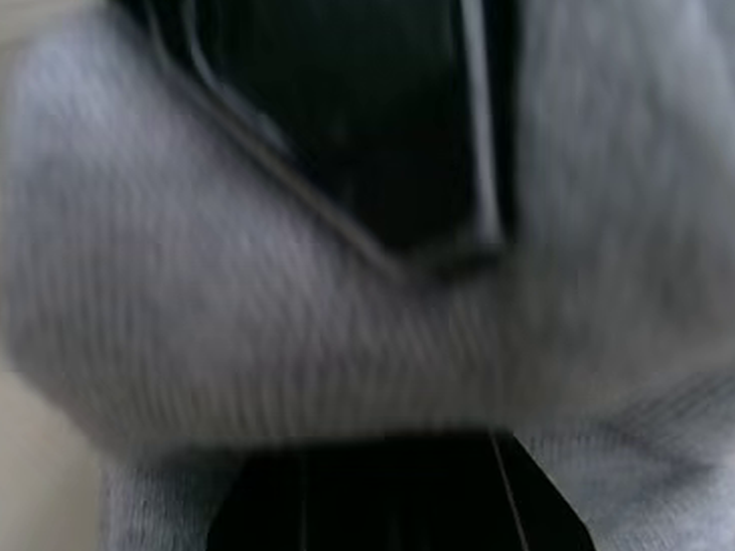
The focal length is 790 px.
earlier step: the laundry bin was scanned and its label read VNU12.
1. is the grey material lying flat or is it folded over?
it looks folded over, with a thick rounded edge across the middle.
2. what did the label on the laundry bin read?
the laundry bin's label read VNU12.
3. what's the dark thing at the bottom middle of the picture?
a black gripper part
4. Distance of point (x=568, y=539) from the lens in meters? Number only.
0.060
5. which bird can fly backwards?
a hummingbird can fly backwards.
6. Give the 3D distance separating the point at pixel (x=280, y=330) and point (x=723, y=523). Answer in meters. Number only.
0.058
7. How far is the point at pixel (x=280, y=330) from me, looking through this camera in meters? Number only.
0.053
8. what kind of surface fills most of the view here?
most of the view is soft grey ribbed fabric.
